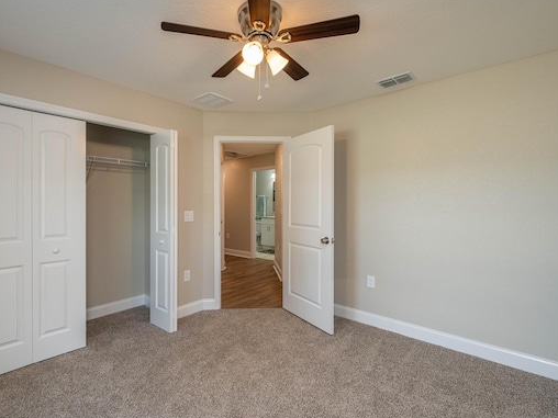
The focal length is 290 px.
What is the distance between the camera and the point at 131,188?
3431mm

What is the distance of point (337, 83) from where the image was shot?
2810 millimetres

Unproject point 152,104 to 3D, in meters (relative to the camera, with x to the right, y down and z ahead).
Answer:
(-1.35, -1.10, 2.99)

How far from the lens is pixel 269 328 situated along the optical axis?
301 cm

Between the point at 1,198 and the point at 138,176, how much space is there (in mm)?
1538

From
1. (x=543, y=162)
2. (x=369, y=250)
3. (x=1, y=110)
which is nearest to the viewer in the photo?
(x=1, y=110)

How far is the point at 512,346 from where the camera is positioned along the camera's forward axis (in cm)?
250

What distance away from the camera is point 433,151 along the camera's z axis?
2.85 metres

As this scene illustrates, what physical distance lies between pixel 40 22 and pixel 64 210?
4.55 feet

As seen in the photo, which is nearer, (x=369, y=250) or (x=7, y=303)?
(x=7, y=303)

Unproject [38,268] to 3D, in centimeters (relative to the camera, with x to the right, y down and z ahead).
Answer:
(-196, 48, 223)

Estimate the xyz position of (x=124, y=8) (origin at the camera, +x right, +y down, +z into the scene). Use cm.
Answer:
(-91, -118, 165)

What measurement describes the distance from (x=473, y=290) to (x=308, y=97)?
237 centimetres

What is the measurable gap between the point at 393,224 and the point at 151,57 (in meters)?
2.68

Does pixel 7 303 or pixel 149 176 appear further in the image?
pixel 149 176

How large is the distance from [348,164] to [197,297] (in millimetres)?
2357

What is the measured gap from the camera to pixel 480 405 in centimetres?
200

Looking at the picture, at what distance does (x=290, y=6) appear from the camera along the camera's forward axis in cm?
168

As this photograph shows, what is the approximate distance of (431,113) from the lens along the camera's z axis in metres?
2.85

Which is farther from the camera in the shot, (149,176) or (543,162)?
(149,176)

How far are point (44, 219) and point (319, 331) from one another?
8.79 ft

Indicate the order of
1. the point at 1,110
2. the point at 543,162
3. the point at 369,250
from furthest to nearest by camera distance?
1. the point at 369,250
2. the point at 543,162
3. the point at 1,110

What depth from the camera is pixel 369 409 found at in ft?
6.18
